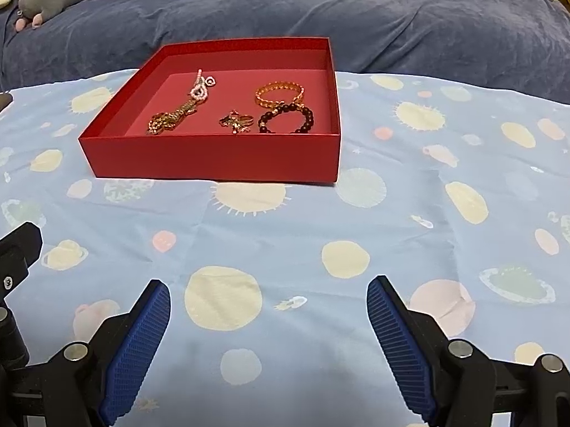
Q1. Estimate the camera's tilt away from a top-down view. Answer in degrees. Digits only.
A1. 42

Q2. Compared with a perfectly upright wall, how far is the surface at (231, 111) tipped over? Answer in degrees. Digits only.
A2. 87

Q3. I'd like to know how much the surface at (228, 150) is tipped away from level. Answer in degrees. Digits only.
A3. 89

